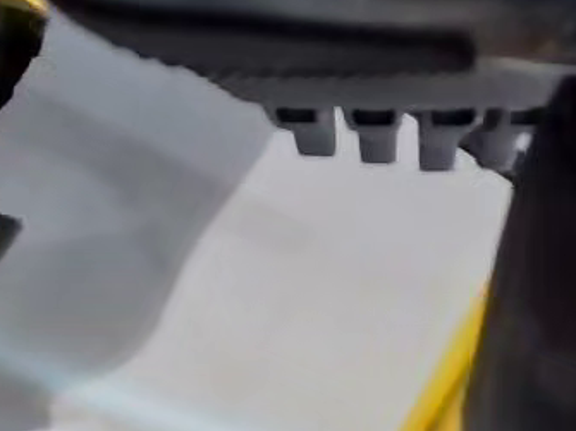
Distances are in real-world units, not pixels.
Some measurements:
<question>I'm wondering how far point <439, 126> is from point <226, 67>.</question>
<answer>Approx. 0.05 meters</answer>
<question>Depth of point <79, 414> from the viewer?</question>
<answer>Approx. 0.87 meters</answer>
<question>Point <373, 7> is how far from point <205, 52>?</question>
<answer>Approx. 0.02 meters</answer>
<question>Which sits closer to the camera, point <439, 126> or point <205, 52>, in this frame?</question>
<answer>Point <205, 52></answer>
<question>From the viewpoint of this shot, is point <428, 91> under 0.09 meters away?</question>
<answer>Yes</answer>
